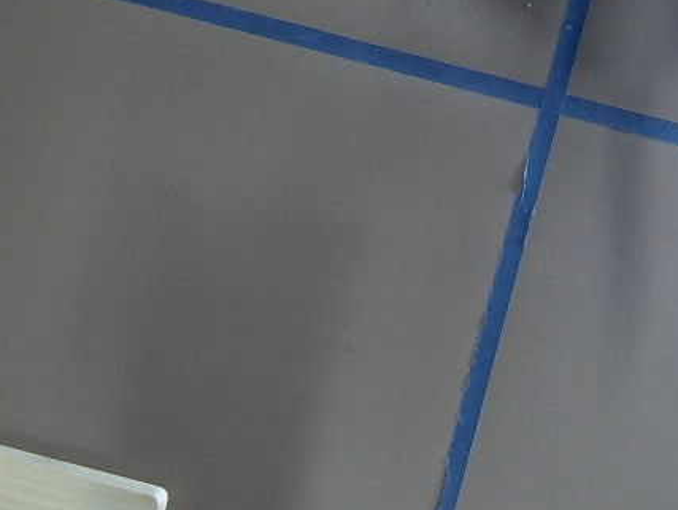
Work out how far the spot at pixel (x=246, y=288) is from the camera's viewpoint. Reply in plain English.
Its depth is about 35.5 cm.

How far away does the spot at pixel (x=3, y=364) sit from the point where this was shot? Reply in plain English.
Maybe 35.8 cm.

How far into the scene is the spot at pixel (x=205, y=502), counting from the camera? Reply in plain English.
It's about 35.0 cm away.

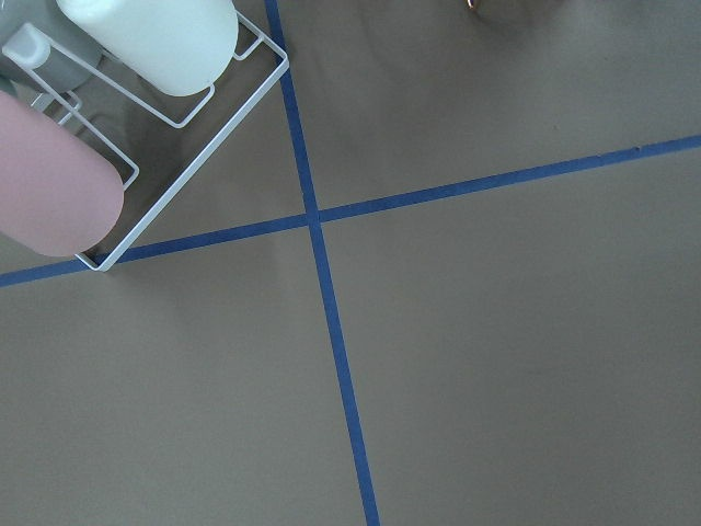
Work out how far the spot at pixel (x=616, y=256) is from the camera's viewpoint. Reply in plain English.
Its depth is about 40.4 cm.

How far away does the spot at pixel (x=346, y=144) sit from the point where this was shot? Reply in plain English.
Maybe 41.5 cm.

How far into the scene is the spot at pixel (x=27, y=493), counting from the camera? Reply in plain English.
It's about 39.8 cm away.

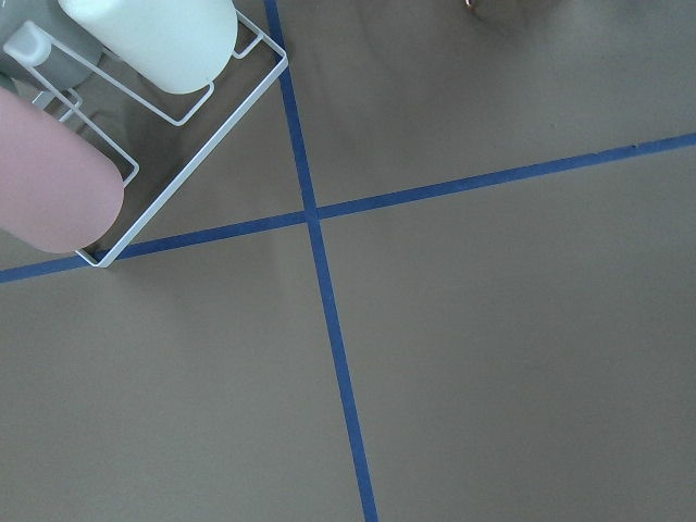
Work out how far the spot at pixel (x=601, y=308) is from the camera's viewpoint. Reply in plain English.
Its depth is about 40.1 cm.

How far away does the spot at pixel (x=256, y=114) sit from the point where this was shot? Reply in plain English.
Maybe 41.7 cm.

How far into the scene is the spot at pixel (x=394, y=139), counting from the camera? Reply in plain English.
It's about 41.4 cm away.

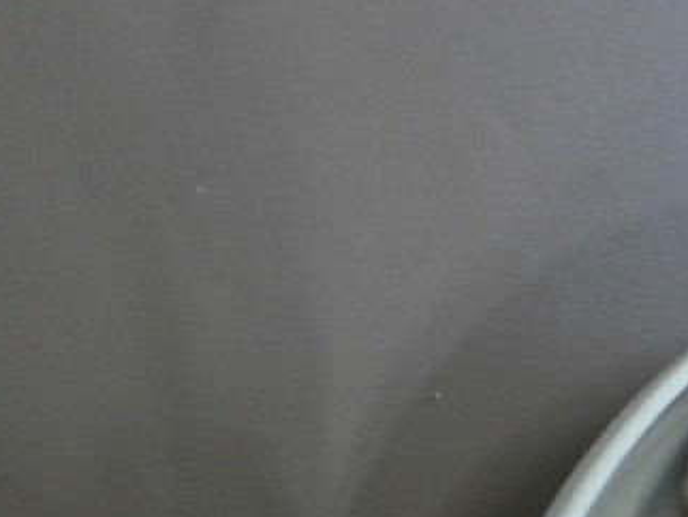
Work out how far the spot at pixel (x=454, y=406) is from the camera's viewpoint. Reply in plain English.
Its depth is about 17.6 cm.

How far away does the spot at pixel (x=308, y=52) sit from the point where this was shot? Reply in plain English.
Maybe 16.9 cm.

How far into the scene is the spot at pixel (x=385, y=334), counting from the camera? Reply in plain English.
It's about 17.2 cm away.

